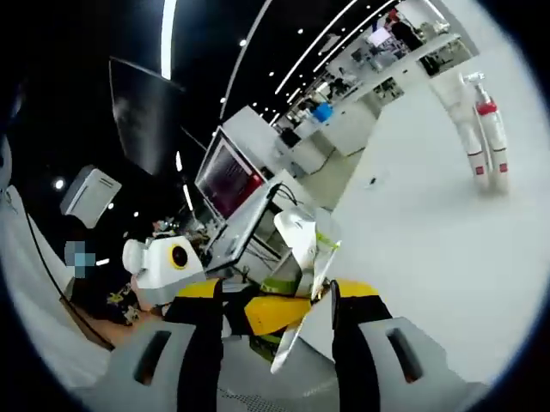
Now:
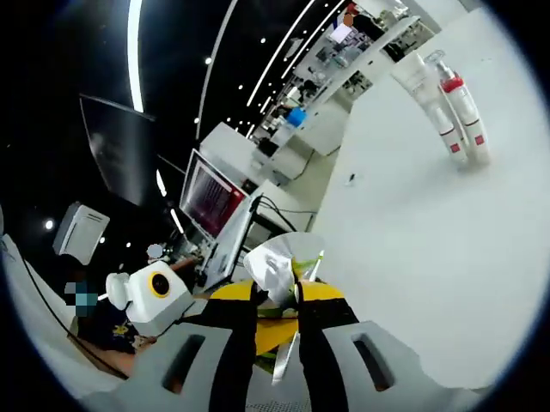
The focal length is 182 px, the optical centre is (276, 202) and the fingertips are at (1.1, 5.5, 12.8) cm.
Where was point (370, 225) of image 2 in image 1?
[386, 230]
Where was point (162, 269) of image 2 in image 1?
[182, 242]
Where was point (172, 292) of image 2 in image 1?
[188, 265]
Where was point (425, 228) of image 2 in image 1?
[440, 243]
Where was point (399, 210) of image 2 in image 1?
[416, 221]
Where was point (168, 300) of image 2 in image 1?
[183, 273]
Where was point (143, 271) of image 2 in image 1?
[163, 241]
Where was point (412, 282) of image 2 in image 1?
[420, 293]
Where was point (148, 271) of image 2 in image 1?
[168, 242]
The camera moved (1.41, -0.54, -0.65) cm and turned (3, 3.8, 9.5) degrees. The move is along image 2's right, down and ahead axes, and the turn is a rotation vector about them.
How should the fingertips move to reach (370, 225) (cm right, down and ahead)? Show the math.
In image 1: (386, 230)
Lens distortion: too large to triangulate
Estimated depth ≈ 32.5 cm
Right of the camera ≈ 18.6 cm
Down from the camera ≈ 4.5 cm
From the fingertips = (right, down, depth) − fingertips = (18.6, 4.5, 32.5) − (1.1, 5.5, 12.8) = (17.5, -1.0, 19.7) cm
If I closed now, would that point be between the fingertips? no
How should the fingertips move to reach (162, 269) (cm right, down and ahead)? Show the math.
In image 1: (182, 242)
Lens distortion: large, but it mostly cancels out here
With the camera's turn undone = (182, 242) rotated by (-3, -3.8, -9.5) degrees = (174, 271)
Parallax in x = 174 − 162 = 12 px
Pixels from centre = 174 − 276 = -102 px
Depth = (focal length × move right − pixels from centre × move ahead) ÷ parallax = (182 × 1.41 − (-102) × (-0.65)) ÷ 12 = (256.62 − 66.3) ÷ 12 = 190.32 ÷ 12 = 15.9 cm
Right of the camera ≈ -12.3 cm
Down from the camera ≈ 7.3 cm
From the fingertips = (right, down, depth) − fingertips = (-12.3, 7.3, 15.9) − (1.1, 5.5, 12.8) = (-13.4, 1.8, 3.1) cm
If I closed now, would that point be between the fingertips? no
